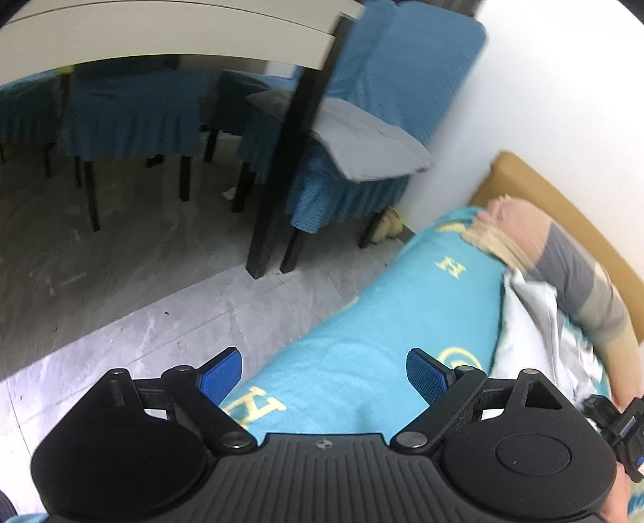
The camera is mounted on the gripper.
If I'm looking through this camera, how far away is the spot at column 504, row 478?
Roughly 4.2cm
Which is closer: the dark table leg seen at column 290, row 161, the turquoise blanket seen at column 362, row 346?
The turquoise blanket
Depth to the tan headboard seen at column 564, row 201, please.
Roughly 67.2cm
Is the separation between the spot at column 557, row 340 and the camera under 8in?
No
